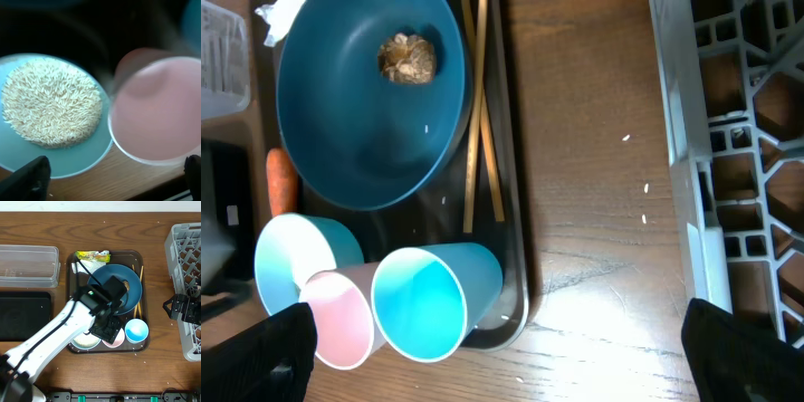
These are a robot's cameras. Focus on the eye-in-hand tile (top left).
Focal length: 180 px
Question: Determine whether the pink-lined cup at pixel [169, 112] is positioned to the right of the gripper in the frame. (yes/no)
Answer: Yes.

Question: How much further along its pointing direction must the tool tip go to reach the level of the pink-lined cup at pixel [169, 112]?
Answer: 62mm.

